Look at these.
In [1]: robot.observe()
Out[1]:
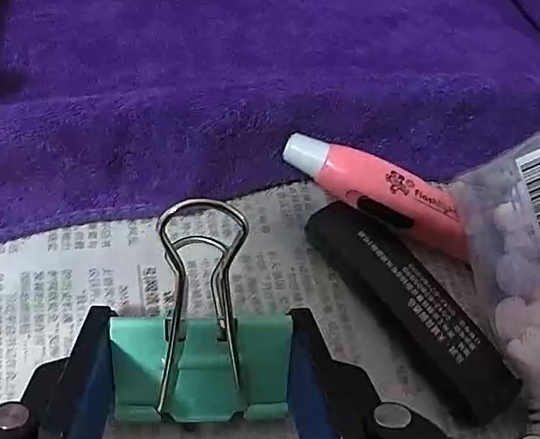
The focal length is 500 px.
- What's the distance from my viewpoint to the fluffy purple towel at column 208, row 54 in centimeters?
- 19.1 centimetres
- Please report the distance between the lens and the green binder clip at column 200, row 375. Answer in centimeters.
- 10.6 centimetres
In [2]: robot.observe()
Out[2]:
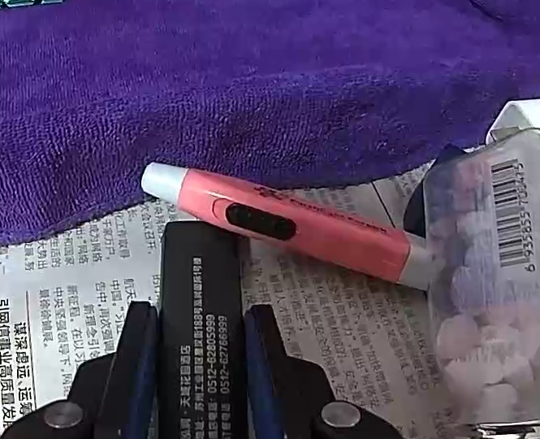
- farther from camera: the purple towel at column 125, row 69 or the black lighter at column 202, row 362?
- The purple towel
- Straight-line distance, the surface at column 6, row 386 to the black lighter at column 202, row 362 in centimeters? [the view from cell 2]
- 5.1 centimetres
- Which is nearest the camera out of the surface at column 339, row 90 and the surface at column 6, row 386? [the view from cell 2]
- The surface at column 6, row 386
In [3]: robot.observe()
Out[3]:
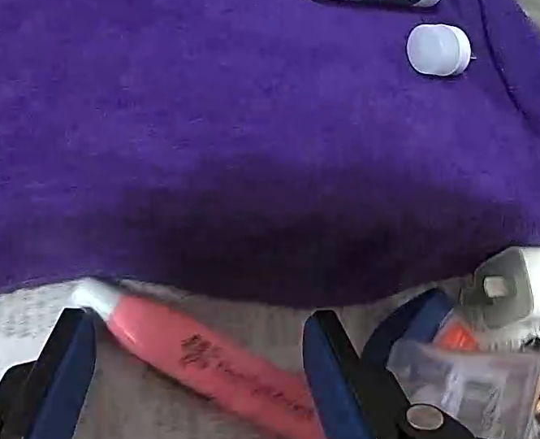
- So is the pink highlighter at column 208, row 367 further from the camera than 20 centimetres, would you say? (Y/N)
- N
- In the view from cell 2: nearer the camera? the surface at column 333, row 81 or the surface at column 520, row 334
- The surface at column 520, row 334
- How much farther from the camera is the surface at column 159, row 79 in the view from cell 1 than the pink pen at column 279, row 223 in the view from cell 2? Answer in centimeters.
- 5.1 centimetres
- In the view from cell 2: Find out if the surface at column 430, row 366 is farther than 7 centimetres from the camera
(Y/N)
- Y
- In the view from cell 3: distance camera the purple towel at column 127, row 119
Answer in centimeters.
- 15.0 centimetres
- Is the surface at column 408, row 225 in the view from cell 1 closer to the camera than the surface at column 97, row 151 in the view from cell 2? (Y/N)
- N
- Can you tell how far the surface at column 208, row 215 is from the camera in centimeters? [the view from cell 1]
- 14.8 centimetres
